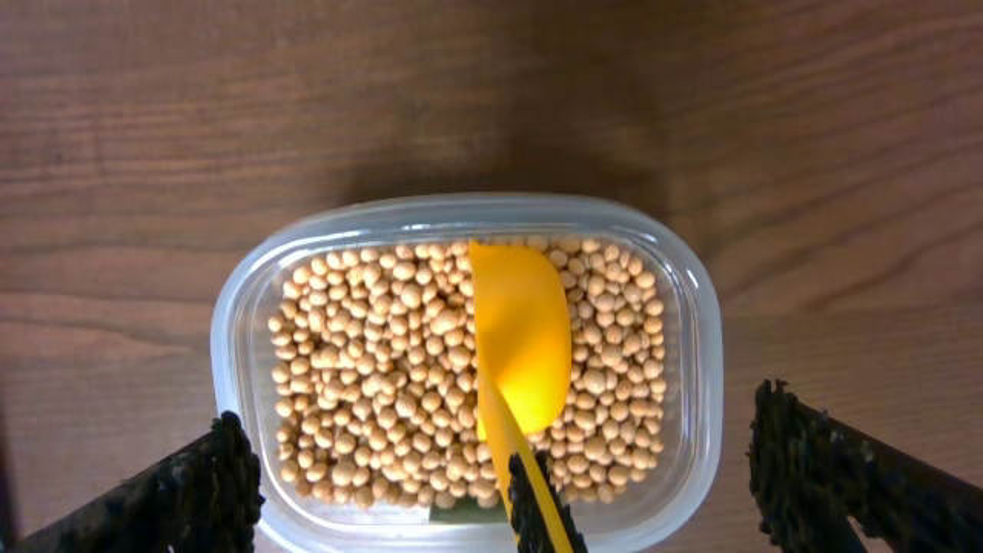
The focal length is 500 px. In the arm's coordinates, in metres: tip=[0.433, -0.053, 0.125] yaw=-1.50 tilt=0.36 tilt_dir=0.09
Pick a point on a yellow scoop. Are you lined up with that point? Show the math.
Yellow scoop: pixel (519, 298)
Spot straight below the gripper: (488, 386)
Offset right in the picture ≈ 0.009 m
Offset up in the picture ≈ 0.023 m
Picture right, in the arm's axes = (cos(yaw), sin(yaw)) = (cos(-1.50), sin(-1.50)) = (0.071, -0.997)
Picture up, in the arm's axes = (-sin(yaw), cos(yaw)) = (0.997, 0.071)
Move = offset right × picture right + offset up × picture up = 0.009 × (0.071, -0.997) + 0.023 × (0.997, 0.071) = (0.024, -0.007) m
Goal = tip + move = (0.433, -0.053) + (0.024, -0.007) = (0.457, -0.060) m
Length of the move = √(0.024² + (-0.007)²) = 0.025 m
Lined up (within 0.02 m)? 0.025 ≥ 0.02, so no
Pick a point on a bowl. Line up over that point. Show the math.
Bowl: pixel (309, 524)
Spot straight below the gripper: (488, 386)
Offset right in the picture ≈ -0.062 m
Offset up in the picture ≈ -0.057 m
Picture right, in the arm's axes = (cos(yaw), sin(yaw)) = (cos(-1.50), sin(-1.50)) = (0.071, -0.997)
Picture up, in the arm's axes = (-sin(yaw), cos(yaw)) = (0.997, 0.071)
Move = offset right × picture right + offset up × picture up = -0.062 × (0.071, -0.997) + (-0.057) × (0.997, 0.071) = (-0.061, 0.058) m
Goal = tip + move = (0.433, -0.053) + (-0.061, 0.058) = (0.372, 0.005) m
Length of the move = √((-0.061)² + 0.058²) = 0.084 m
Lined up already (within 0.02 m)? 0.084 ≥ 0.02, so no
